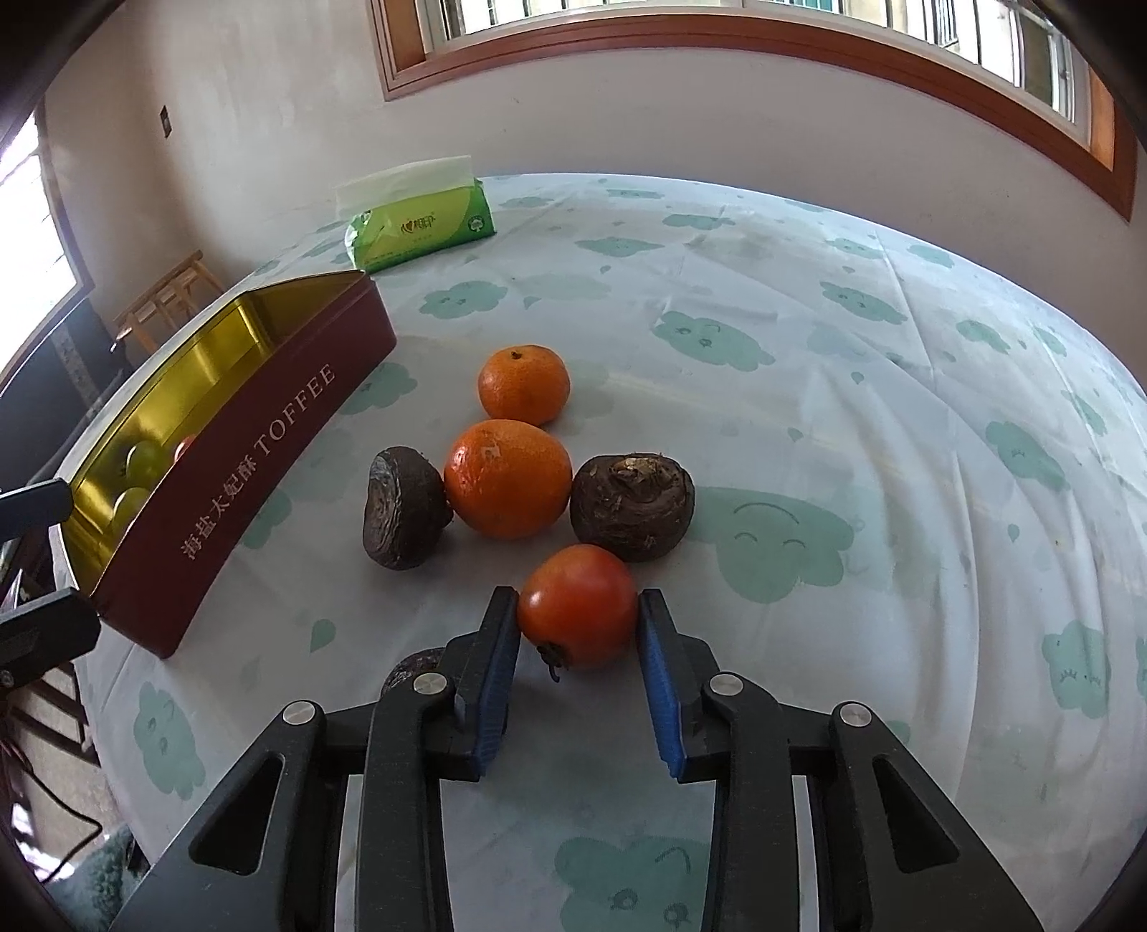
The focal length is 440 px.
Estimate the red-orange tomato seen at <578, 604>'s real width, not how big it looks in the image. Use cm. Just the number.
3.0
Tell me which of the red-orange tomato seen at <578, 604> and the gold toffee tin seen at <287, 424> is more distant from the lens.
gold toffee tin
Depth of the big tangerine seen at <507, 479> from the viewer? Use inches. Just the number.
5.0
